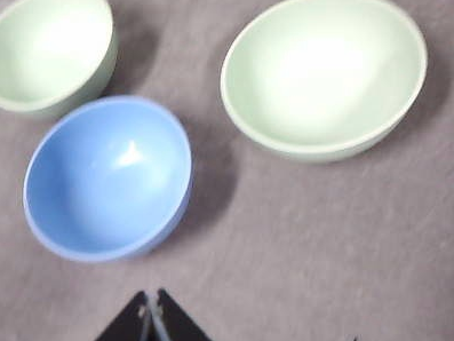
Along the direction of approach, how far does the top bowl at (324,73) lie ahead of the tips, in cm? Around 31 cm to go.
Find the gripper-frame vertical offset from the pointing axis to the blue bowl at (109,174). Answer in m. Shift 0.07 m down.
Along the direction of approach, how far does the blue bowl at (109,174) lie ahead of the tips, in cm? Around 31 cm to go.
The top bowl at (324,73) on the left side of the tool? nope
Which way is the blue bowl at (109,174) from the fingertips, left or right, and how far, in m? That's 0.04 m left.
